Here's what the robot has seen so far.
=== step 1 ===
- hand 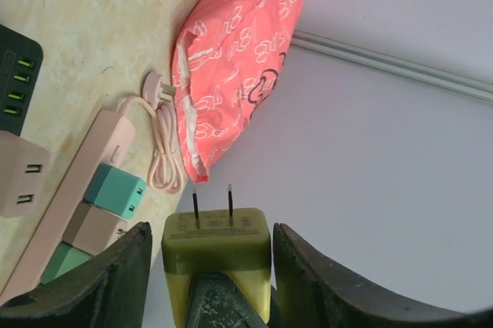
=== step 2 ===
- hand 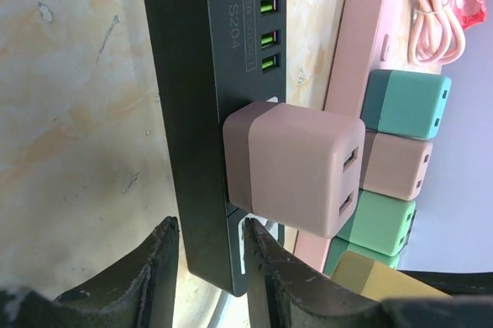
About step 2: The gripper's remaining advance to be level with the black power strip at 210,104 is 2.6 centimeters.
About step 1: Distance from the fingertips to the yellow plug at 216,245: 2.0 centimeters.
